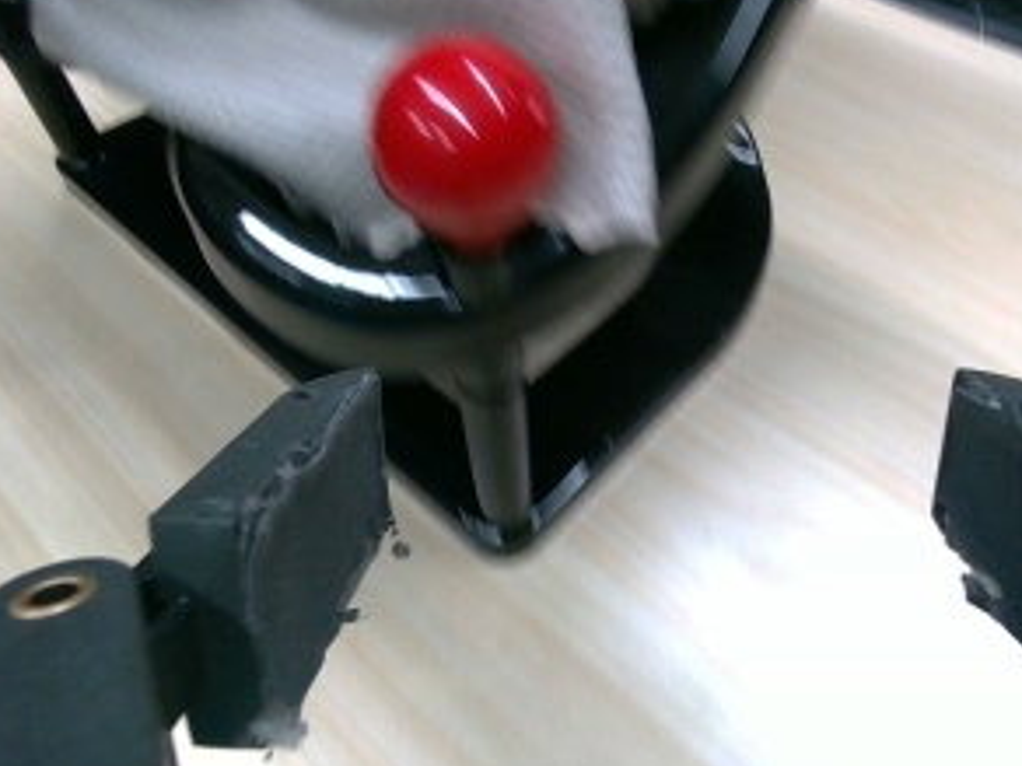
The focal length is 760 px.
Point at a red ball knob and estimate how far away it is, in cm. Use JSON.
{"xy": [467, 117], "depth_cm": 11.0}
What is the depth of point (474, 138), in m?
0.111
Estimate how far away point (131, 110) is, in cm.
35.8
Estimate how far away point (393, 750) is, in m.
0.192
